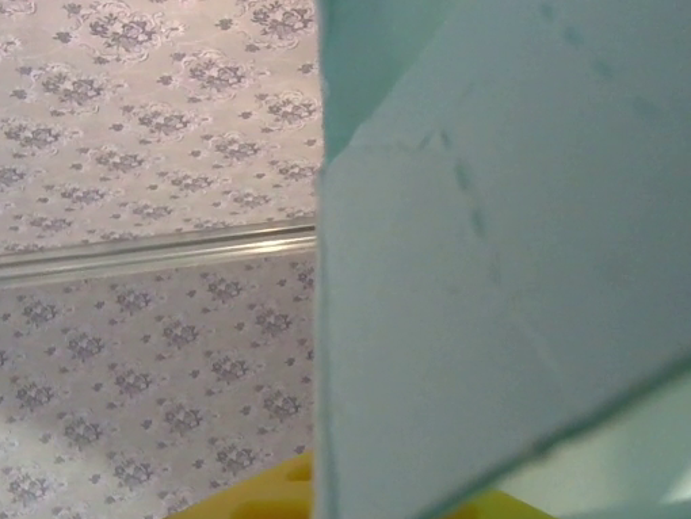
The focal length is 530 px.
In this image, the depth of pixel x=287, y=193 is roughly 701 mm.
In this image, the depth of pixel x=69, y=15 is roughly 414 mm.
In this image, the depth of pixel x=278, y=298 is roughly 756 mm.
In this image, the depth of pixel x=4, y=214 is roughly 648 mm.
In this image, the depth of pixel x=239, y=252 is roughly 772 mm.
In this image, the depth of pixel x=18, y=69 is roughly 454 mm.
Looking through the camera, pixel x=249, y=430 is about 684 mm away.
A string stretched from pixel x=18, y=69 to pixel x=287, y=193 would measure 329 mm.
